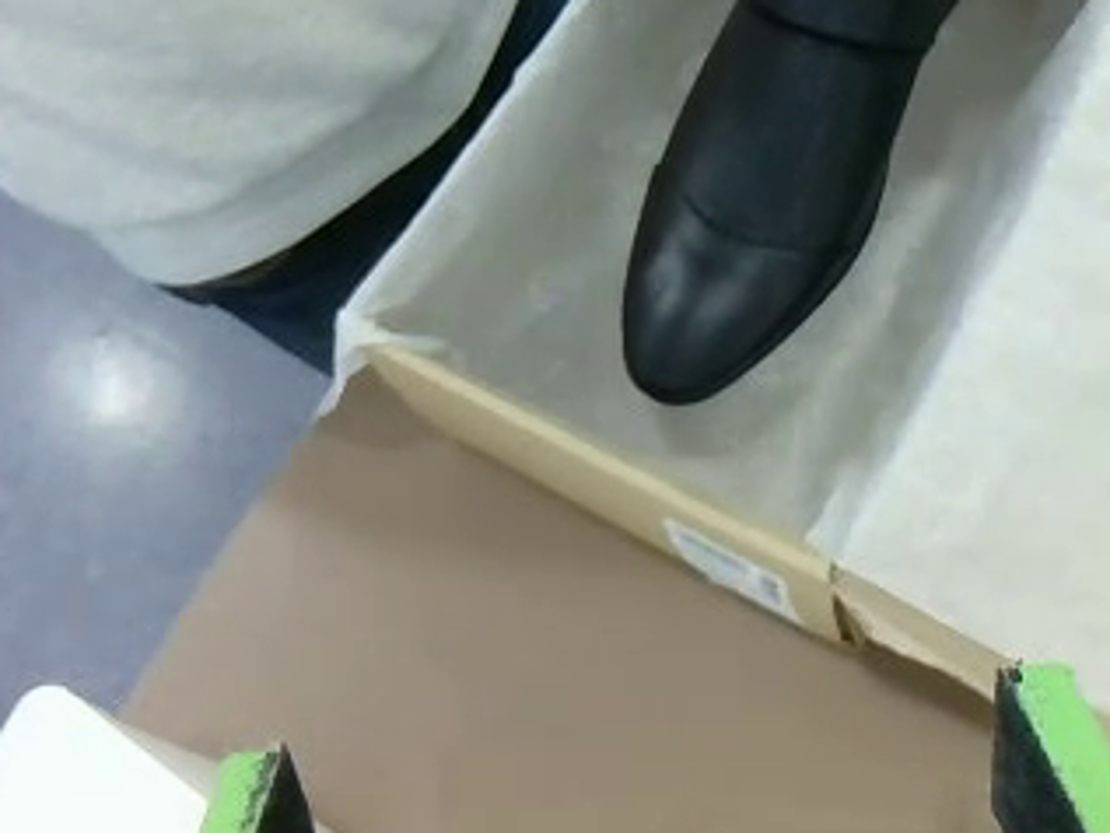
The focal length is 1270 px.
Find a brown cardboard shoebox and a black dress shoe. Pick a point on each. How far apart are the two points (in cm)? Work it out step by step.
Brown cardboard shoebox: pixel (670, 495), depth ≈ 41.4 cm
Black dress shoe: pixel (761, 201), depth ≈ 45.9 cm
Offset in the image plane ≈ 10.6 cm
Depth offset = 45.9 - 41.4 = 4.5 cm
Straight-line distance = √(offset in the image plane² + depth offset²) = √(10.6² + 4.5²) = 11.5 cm
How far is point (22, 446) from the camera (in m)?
1.89
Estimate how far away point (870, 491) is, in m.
0.40
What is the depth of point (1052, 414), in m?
0.42
